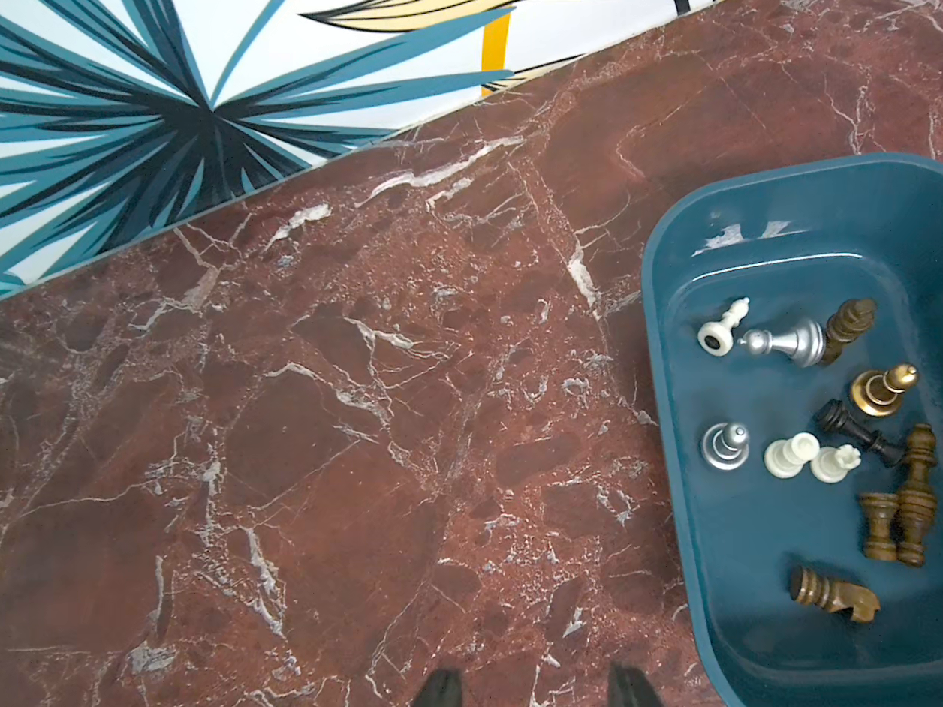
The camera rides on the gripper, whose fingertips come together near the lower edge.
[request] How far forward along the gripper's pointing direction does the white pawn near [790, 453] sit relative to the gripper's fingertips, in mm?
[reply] 163 mm.
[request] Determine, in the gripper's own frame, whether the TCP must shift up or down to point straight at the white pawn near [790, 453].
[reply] You'd move down.
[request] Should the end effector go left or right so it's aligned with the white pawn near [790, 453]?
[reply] I'm going with right.
